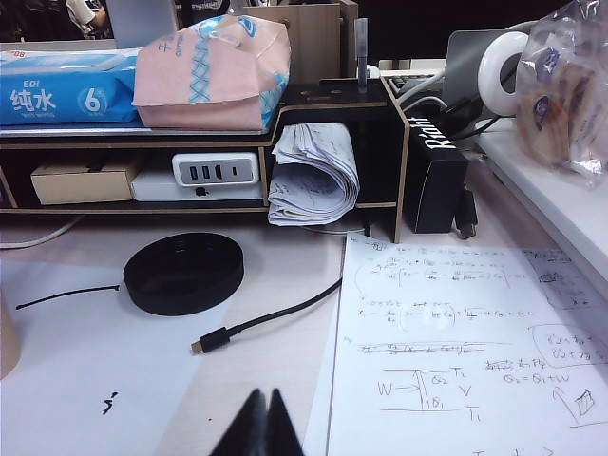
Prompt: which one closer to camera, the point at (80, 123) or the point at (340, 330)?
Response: the point at (340, 330)

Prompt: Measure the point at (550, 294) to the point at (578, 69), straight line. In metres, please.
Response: 0.203 metres

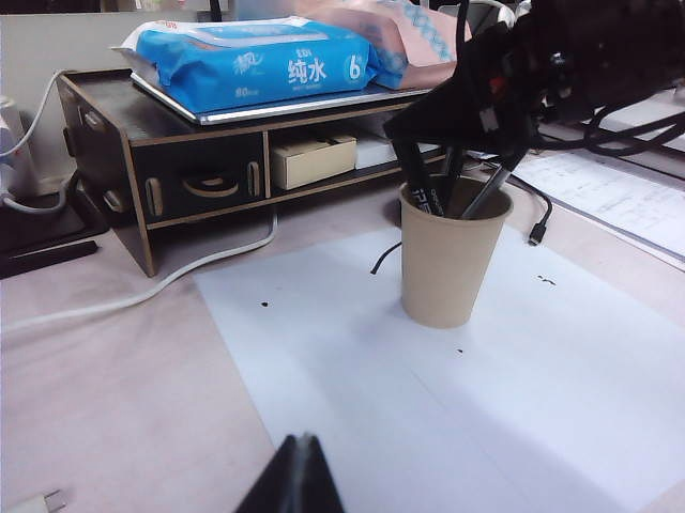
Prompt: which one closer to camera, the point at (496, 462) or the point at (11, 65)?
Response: the point at (496, 462)

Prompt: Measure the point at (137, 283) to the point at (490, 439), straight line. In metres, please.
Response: 0.279 metres

